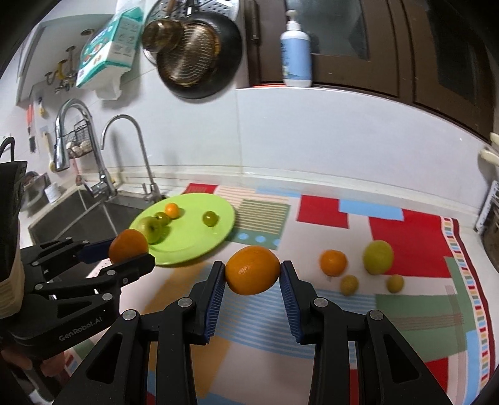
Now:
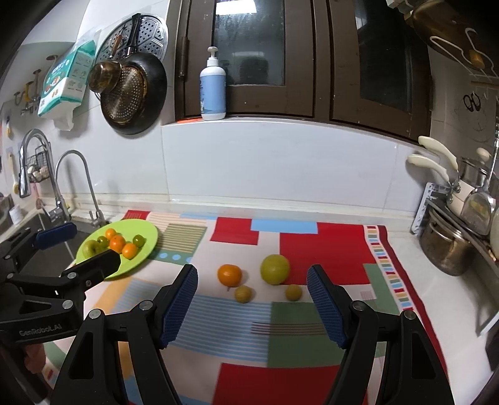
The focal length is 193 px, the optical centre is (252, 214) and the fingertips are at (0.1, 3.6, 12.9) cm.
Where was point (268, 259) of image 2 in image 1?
[374, 246]
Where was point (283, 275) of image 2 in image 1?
[388, 263]
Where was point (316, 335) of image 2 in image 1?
[417, 330]
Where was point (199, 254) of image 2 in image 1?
[287, 236]
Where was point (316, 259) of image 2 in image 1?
[406, 248]
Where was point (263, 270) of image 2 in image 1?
[367, 258]
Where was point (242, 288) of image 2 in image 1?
[349, 278]
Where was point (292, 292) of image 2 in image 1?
[397, 283]
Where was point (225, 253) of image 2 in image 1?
[316, 236]
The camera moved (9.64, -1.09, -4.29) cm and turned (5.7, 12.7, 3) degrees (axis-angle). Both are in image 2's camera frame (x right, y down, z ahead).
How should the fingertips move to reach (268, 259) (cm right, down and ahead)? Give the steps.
Same point in image 1: (374, 246)
Lens distortion: too large to triangulate
Depth: about 30.2 cm
Right of the camera: about 2.7 cm
Down from the camera: about 7.3 cm
Offset = (right, down, depth) - fingertips = (2.7, 7.3, 30.2) - (0.1, 3.6, 12.9) = (2.6, 3.7, 17.3) cm
Between the fingers? no
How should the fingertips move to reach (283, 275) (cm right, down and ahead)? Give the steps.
Same point in image 1: (388, 263)
Lens distortion: too large to triangulate
Depth: about 28.8 cm
Right of the camera: about 4.8 cm
Down from the camera: about 9.5 cm
Offset = (right, down, depth) - fingertips = (4.8, 9.5, 28.8) - (0.1, 3.6, 12.9) = (4.7, 5.9, 15.9) cm
Between the fingers? no
